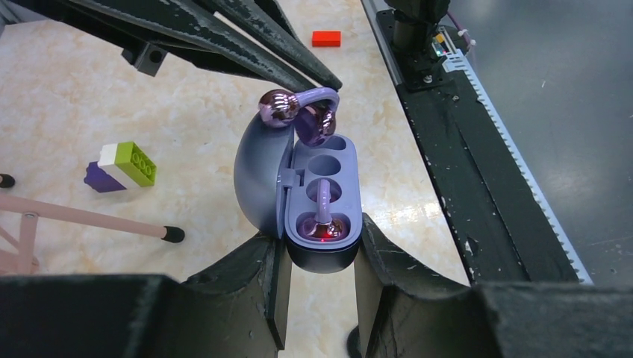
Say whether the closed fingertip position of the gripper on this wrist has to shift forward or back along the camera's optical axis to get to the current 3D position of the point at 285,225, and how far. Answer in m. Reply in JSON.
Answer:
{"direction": "back", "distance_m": 0.043}

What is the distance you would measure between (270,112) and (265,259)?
0.152ft

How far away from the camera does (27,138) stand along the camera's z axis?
0.500 m

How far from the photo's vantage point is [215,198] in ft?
1.431

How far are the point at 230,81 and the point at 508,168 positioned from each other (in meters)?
0.445

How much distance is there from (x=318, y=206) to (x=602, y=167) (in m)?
0.498

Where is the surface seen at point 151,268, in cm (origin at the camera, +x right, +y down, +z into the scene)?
(-20.9, 11.0, 39.3)

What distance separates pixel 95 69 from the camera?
56.8cm

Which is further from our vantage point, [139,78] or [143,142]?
[139,78]

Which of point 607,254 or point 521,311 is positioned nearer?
point 521,311

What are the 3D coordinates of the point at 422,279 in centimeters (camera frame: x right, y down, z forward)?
(2.4, 2.3, 7.5)

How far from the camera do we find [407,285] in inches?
2.77

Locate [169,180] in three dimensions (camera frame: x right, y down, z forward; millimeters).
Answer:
(-215, 3, 452)

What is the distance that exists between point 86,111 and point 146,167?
0.191 m

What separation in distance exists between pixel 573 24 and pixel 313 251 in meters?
0.712

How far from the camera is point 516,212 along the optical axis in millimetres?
402

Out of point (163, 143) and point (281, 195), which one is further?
point (163, 143)

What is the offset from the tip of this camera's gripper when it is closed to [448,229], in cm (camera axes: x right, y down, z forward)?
(15.8, 4.4, 25.2)

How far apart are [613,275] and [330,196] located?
0.419 metres

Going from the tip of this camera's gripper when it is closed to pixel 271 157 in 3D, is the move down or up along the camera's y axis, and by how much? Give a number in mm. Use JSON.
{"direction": "up", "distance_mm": 26}

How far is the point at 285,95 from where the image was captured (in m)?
0.104

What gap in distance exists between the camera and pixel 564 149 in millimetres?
444

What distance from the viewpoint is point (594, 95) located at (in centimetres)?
48.8

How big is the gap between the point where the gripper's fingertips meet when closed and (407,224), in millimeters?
283

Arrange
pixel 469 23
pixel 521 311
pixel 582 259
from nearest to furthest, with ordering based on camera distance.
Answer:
pixel 521 311, pixel 582 259, pixel 469 23

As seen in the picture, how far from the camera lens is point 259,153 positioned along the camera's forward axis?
0.106 metres

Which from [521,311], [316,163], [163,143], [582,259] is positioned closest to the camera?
[521,311]
